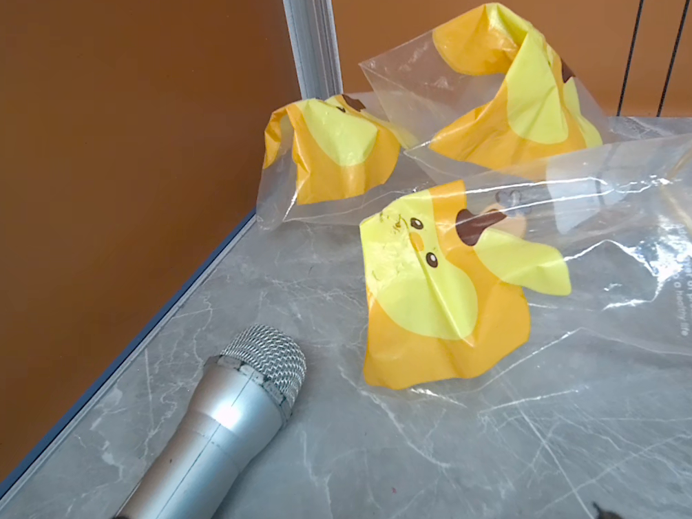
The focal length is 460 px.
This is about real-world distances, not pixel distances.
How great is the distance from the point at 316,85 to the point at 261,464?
1.506ft

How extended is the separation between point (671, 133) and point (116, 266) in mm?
482

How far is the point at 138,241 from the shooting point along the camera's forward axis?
1.175 ft

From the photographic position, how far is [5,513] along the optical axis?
228 millimetres

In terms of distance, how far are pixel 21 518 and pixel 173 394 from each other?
83 millimetres

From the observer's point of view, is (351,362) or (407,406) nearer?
(407,406)

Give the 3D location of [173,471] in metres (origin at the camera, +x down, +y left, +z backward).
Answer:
(0.081, 0.069, -0.188)

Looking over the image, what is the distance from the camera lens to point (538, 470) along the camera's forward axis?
20.0 centimetres

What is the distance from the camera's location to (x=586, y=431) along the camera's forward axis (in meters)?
0.210

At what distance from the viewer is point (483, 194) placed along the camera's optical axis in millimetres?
220

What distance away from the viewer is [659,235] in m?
0.176

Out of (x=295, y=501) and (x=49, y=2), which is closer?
(x=295, y=501)

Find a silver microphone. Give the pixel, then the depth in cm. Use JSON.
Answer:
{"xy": [219, 430], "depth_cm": 20.0}

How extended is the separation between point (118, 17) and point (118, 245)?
0.482ft

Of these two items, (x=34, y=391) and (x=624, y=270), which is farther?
(x=34, y=391)

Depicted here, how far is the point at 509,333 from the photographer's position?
8.00 inches

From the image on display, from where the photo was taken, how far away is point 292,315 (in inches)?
11.91

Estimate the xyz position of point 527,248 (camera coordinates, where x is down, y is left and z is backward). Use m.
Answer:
(-0.004, -0.079, -0.198)
